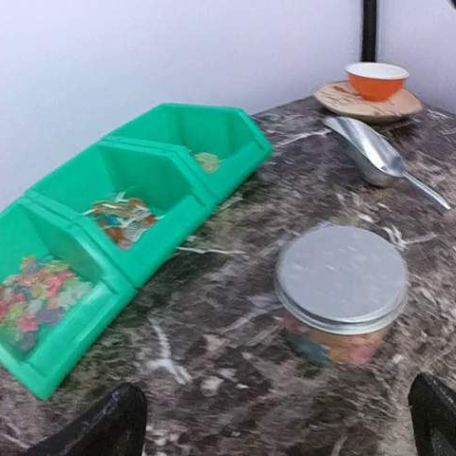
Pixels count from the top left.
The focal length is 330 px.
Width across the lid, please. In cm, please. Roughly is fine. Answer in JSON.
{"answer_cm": 8}
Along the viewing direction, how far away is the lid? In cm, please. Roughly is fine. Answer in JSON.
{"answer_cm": 20}
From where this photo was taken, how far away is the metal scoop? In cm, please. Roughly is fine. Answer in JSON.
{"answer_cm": 35}
